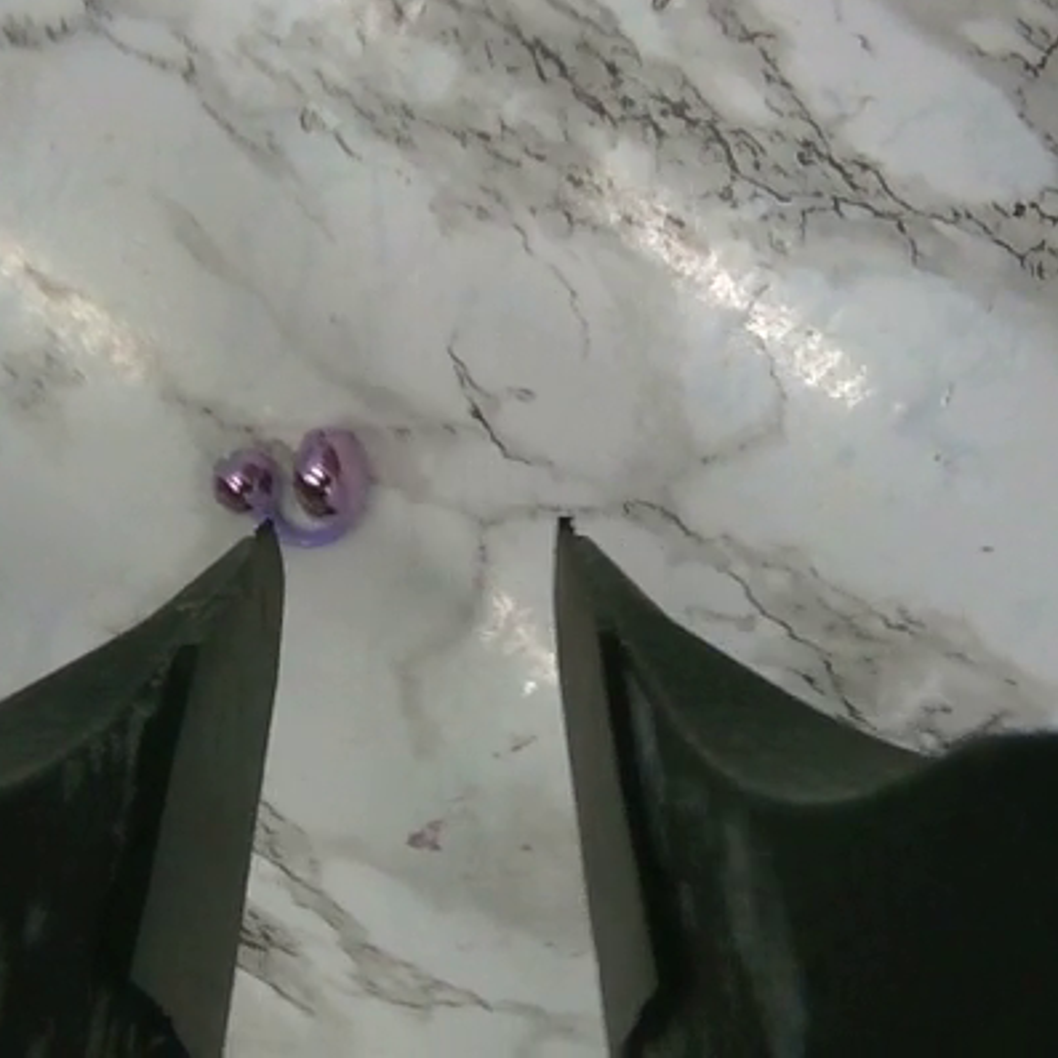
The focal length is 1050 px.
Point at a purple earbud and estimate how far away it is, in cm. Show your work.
Location: (329, 473)
Edge pixels: (232, 511), (369, 474)
Apparent size = √((369 - 232)² + (511 - 474)²) = 142 px
Actual size ≈ 2.8 cm
Distance = focal length · actual size / apparent size = 1050 · 2.8 / 142 = 20.7 cm
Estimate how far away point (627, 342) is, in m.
0.209
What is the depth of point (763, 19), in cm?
19.5
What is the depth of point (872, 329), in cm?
21.0
